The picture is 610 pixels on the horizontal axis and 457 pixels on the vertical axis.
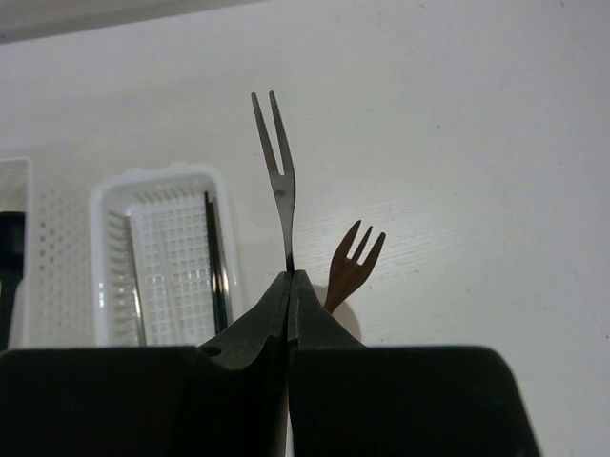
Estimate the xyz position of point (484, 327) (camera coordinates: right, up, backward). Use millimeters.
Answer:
(150, -82, -315)

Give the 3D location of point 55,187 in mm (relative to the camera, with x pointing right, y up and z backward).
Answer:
(-168, 30, -249)

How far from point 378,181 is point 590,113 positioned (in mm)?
224

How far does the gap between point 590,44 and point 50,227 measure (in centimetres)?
51.1

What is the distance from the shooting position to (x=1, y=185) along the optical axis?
252 millimetres

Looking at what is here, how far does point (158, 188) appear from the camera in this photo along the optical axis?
1.010 ft

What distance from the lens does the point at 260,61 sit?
36.3 cm

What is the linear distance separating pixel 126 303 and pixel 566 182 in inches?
15.86

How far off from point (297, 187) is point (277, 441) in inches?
10.87

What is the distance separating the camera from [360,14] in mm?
378

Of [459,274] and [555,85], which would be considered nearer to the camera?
[459,274]

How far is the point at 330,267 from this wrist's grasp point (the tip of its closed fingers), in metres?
0.169

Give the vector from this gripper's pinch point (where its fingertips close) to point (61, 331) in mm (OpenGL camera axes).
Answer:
(-155, -46, -93)

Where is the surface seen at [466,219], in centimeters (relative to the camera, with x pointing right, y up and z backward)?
(14.2, 1.1, -33.5)

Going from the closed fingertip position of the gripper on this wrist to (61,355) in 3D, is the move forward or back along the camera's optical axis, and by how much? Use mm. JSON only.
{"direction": "back", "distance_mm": 115}

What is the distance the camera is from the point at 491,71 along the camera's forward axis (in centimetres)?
36.9

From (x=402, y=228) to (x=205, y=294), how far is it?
0.178 meters

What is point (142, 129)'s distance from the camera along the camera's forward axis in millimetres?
343

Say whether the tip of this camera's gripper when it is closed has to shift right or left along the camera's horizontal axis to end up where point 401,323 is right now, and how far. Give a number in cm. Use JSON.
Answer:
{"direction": "right", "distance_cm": 8.4}

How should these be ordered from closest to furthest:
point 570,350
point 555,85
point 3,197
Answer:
1. point 3,197
2. point 570,350
3. point 555,85

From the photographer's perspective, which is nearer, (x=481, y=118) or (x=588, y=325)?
(x=588, y=325)

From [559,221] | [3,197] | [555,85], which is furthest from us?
[555,85]

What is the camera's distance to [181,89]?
353 millimetres

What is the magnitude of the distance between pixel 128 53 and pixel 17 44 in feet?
0.348

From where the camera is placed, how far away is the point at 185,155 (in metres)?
0.339

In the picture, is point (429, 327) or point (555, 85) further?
point (555, 85)

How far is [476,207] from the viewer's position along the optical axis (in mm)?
338
